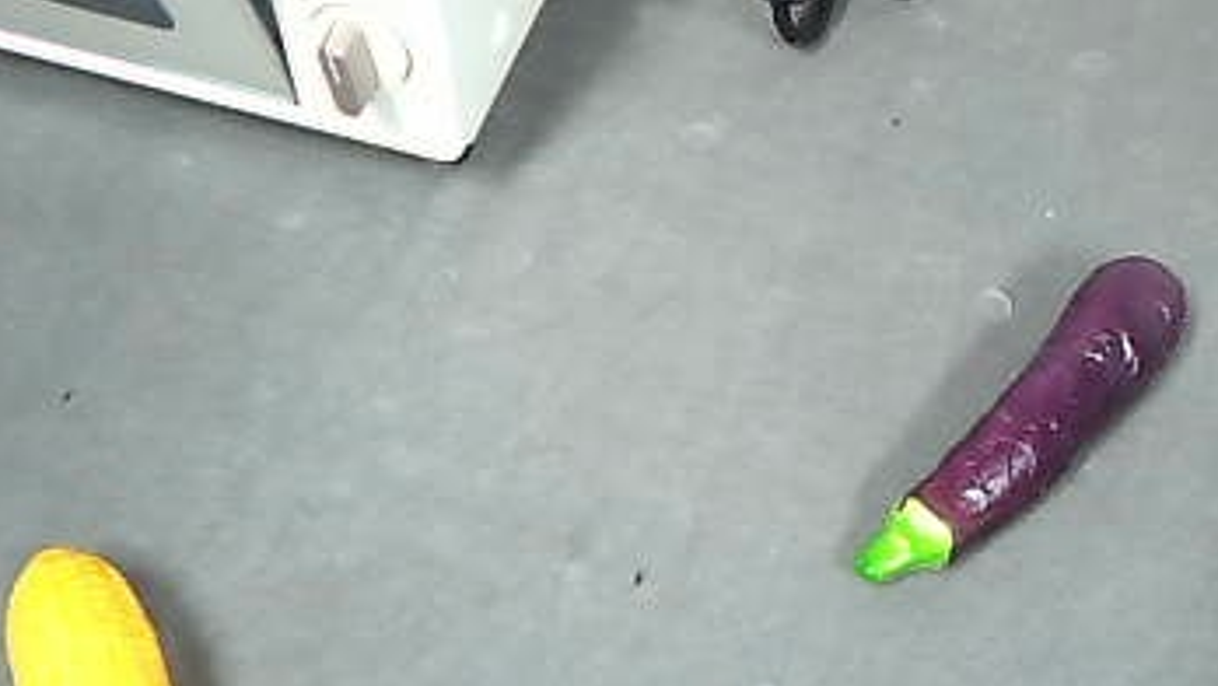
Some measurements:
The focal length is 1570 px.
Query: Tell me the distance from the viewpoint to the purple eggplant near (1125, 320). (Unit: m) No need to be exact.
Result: 0.56 metres
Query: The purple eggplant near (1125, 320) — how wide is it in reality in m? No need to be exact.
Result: 0.03 metres
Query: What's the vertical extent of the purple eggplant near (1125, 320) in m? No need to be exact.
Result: 0.04 metres
